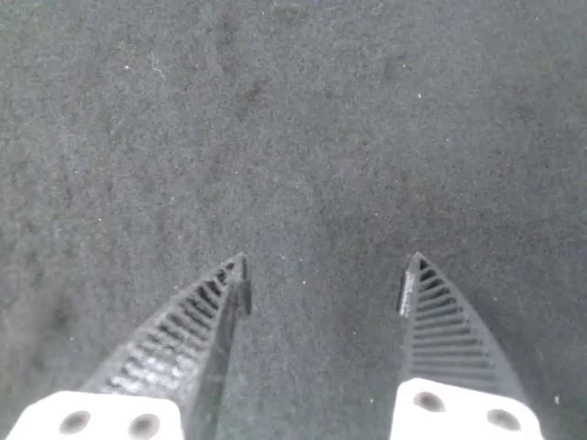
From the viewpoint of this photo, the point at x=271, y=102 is 169 millimetres away.
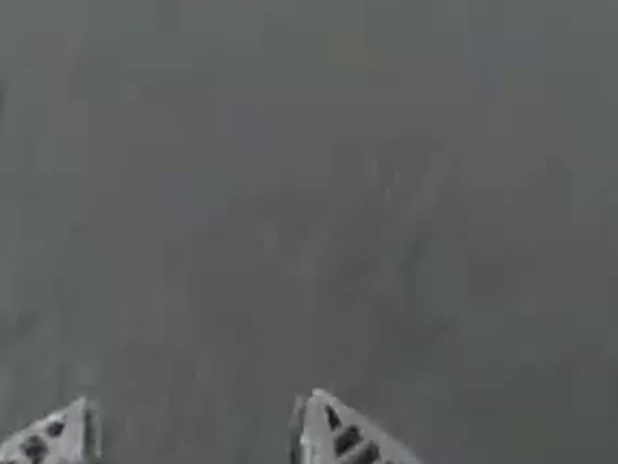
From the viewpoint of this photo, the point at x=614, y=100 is 355 millimetres away.
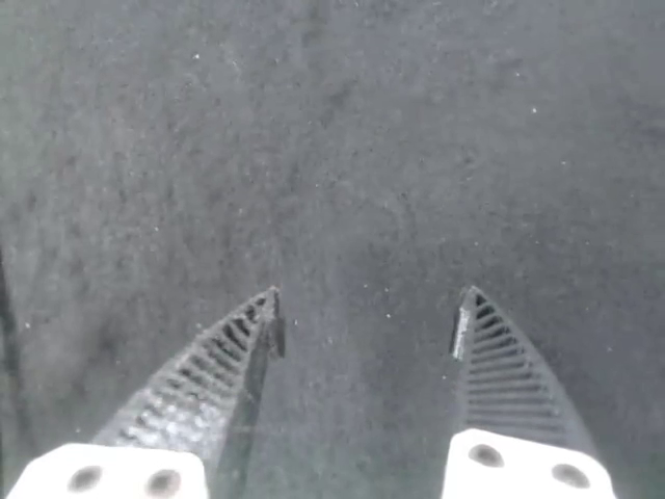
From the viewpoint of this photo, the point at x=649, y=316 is 142 millimetres away.
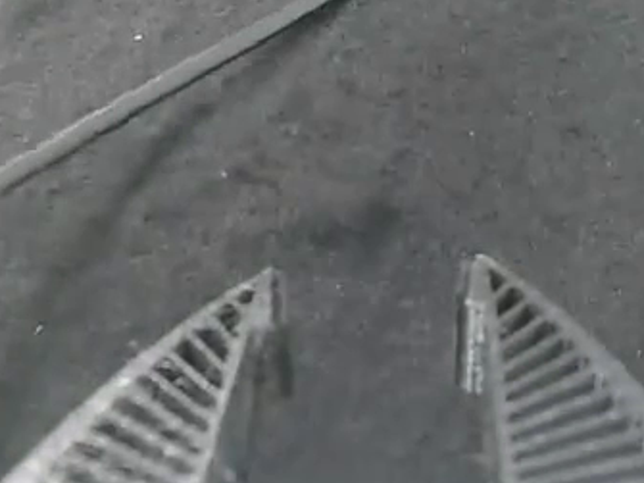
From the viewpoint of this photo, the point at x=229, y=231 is 197 millimetres away.
